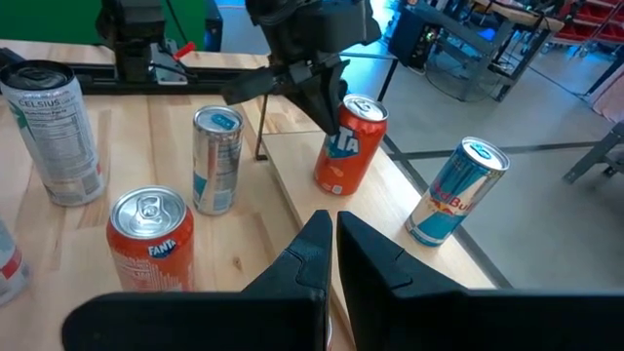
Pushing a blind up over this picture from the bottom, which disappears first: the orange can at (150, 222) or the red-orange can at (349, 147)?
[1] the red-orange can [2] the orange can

2

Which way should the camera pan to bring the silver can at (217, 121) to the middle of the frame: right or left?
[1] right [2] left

2

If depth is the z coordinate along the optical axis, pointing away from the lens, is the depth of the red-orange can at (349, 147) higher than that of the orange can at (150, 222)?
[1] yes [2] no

1

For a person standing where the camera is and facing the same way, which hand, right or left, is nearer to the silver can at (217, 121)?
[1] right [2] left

2

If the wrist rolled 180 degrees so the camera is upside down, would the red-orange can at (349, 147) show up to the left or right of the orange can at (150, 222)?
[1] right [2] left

2

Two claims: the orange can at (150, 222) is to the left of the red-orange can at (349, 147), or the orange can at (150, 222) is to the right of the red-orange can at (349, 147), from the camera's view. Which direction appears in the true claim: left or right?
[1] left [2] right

1

